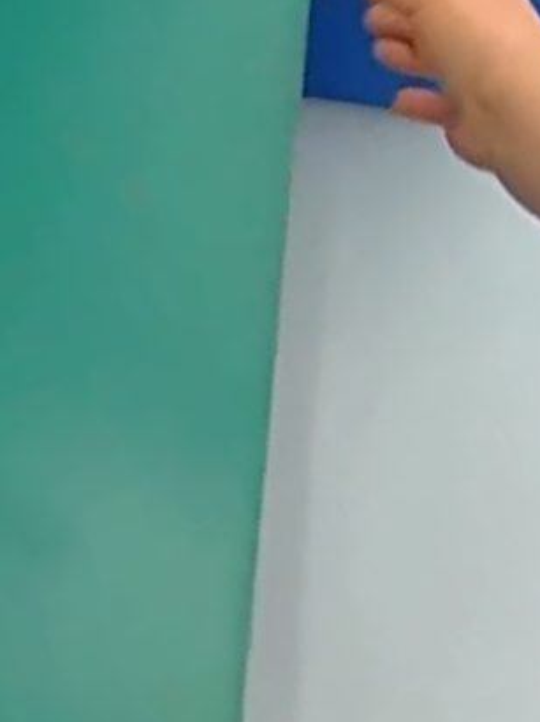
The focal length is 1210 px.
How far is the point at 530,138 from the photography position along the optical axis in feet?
1.471

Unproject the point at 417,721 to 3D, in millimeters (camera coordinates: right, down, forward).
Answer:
(119, 292, 1005)

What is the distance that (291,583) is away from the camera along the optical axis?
1060 millimetres

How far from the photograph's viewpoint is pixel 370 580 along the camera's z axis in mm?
1038

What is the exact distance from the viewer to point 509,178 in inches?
18.57

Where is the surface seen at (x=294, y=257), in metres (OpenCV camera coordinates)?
(0.021, -0.090, 1.063)

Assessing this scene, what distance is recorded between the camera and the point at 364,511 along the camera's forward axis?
1048mm

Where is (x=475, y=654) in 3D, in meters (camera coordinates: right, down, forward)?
(0.165, 0.236, 1.000)

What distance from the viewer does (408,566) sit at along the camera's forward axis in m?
1.030

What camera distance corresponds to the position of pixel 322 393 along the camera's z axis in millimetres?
1060

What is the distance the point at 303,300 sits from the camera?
1.070 m

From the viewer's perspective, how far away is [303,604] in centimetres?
105.2

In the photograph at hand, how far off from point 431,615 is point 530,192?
61.9 cm
